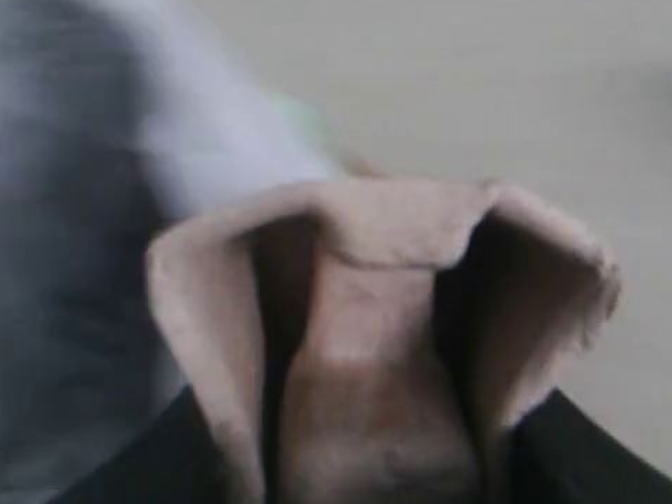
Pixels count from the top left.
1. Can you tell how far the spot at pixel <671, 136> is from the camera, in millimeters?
346mm
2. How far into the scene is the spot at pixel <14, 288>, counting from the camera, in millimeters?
364mm
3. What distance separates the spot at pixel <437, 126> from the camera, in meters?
0.427m
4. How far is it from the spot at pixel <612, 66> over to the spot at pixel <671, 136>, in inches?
2.1in
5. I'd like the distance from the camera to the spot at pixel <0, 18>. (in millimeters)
273mm
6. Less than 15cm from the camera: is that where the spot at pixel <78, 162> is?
No
